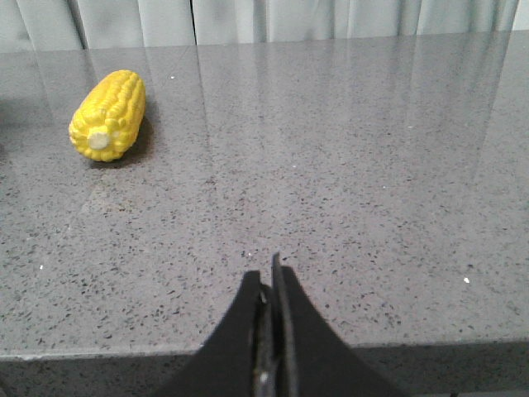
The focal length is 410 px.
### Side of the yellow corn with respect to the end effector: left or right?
left

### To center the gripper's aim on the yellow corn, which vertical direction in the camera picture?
up

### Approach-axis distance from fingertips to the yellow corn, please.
8.2 in

